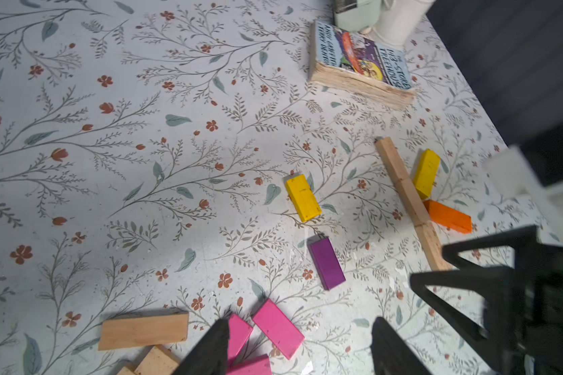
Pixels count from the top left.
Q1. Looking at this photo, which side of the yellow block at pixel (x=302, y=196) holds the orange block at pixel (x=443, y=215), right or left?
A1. right

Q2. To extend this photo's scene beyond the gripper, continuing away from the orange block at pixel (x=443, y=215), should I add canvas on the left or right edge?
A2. left

